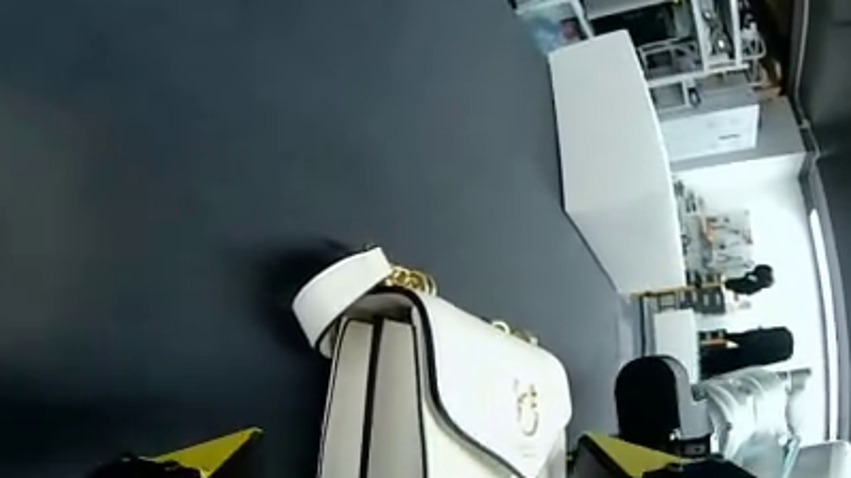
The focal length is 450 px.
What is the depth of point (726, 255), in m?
4.33
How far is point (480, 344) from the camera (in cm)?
21.8
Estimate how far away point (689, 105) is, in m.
3.62
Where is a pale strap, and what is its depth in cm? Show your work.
Pixel: (327, 297)
Endpoints: (305, 335), (369, 249)
Apparent span = √((369 - 305)² + (335 - 249)²) = 107 px
Physical span ≈ 4.6 cm
Depth = focal length × physical span / apparent span = 450 × 4.6 / 107 = 19.3 cm
